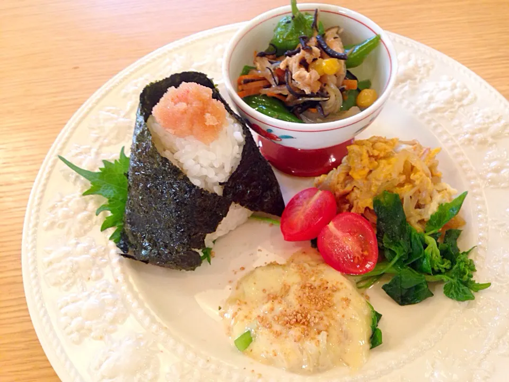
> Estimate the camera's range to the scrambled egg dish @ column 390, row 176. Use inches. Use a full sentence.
From where the picture was taken, the scrambled egg dish @ column 390, row 176 is about 11.0 inches away.
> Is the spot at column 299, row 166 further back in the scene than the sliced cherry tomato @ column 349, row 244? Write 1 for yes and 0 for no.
1
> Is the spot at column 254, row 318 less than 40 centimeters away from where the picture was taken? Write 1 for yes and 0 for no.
1
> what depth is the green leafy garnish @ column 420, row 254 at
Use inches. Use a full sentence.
Measured from the camera, the green leafy garnish @ column 420, row 254 is 10.6 inches away.
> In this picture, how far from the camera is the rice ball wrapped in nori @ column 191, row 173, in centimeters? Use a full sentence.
The rice ball wrapped in nori @ column 191, row 173 appears at a camera distance of 27.6 centimeters.
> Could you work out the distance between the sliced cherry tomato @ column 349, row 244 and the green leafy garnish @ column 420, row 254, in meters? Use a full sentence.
In the real scene, the sliced cherry tomato @ column 349, row 244 and the green leafy garnish @ column 420, row 254 are separated by 0.034 meters, point to point.
